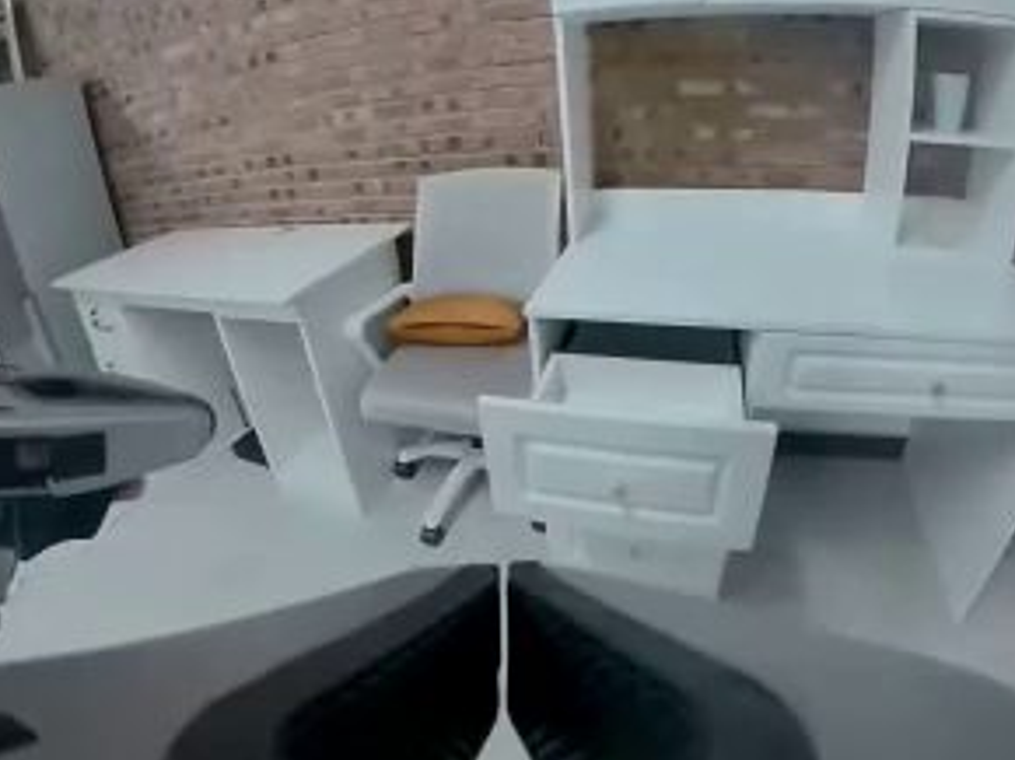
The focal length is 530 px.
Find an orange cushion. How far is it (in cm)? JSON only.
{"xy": [439, 316], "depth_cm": 141.6}
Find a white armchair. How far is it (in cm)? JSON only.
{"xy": [484, 232], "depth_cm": 148.1}
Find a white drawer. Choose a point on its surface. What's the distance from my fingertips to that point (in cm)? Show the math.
Where the fingertips would meet: at (466, 559), depth ~ 10.7 cm
White drawer: at (579, 457), depth ~ 68.0 cm
Forward = object depth - fingertip depth = 68.0 - 10.7 = 57.3 cm
Right of the fingertips ~ 11.2 cm
Down from the fingertips ~ 14.0 cm
Straight-line distance = sqrt(forward**2 + right**2 + down**2) = sqrt(57.3**2 + 11.2**2 + 14.0**2) = 60.0 cm
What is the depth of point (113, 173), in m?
2.048
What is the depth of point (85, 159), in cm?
190.3
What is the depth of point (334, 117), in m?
1.586
